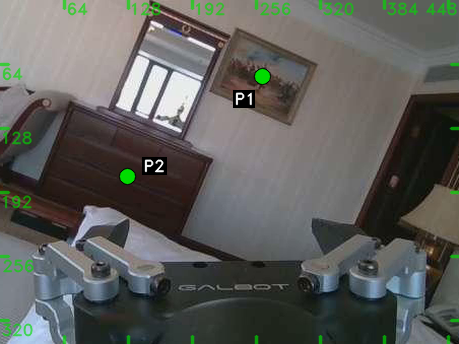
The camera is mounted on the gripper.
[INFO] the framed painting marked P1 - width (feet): 2.6
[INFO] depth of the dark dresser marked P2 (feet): 9.9
